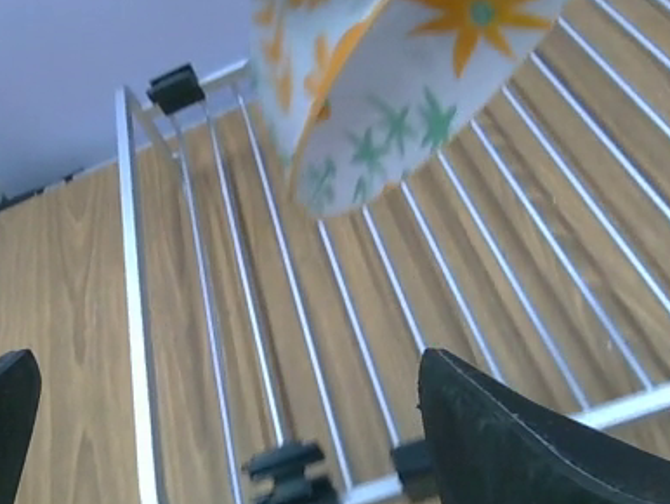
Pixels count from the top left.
which one is more distant the spot at pixel (6, 56) or the spot at pixel (318, 343)
Answer:
the spot at pixel (6, 56)
I need the depth offset of the spot at pixel (170, 4) relative to the spot at pixel (622, 254), please. Round it.
Answer:
16 cm
In this picture, how far from the camera is the spot at pixel (273, 461)? Round it.
Answer:
24 cm
Distance of the spot at pixel (606, 160) from the lens? Round it.
Answer:
39 cm
What distance is the spot at pixel (504, 127) from the camera at? Round it.
Answer:
43 cm
